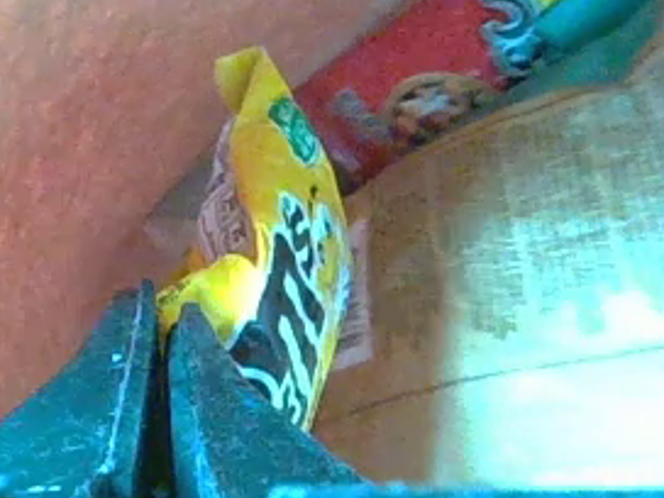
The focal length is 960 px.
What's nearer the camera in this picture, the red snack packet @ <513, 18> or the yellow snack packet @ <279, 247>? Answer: yellow snack packet
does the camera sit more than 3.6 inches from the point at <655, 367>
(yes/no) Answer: yes
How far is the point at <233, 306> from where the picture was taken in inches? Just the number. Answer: 5.2
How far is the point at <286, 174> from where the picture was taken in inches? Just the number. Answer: 5.8
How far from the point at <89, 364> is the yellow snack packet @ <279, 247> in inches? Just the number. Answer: 1.6
